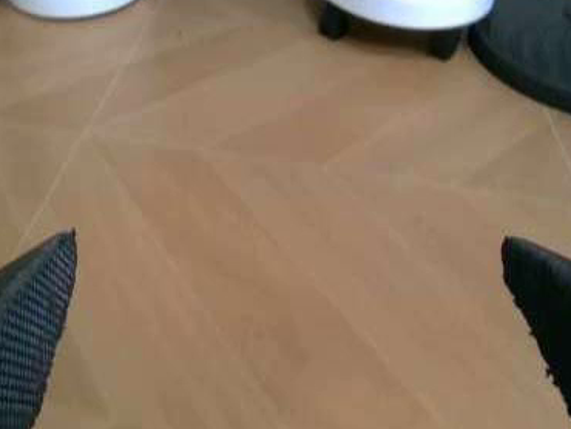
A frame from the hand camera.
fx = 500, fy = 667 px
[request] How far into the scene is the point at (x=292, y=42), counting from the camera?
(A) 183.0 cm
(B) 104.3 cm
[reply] B
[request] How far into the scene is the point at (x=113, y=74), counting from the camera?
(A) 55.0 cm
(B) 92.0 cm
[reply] B
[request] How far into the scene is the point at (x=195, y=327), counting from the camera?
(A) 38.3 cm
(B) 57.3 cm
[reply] B
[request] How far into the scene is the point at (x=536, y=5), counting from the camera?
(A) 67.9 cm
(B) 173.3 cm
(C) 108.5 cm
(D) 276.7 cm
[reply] C
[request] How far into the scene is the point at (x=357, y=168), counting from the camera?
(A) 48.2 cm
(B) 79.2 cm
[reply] B
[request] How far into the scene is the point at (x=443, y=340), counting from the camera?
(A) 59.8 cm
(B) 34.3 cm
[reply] A
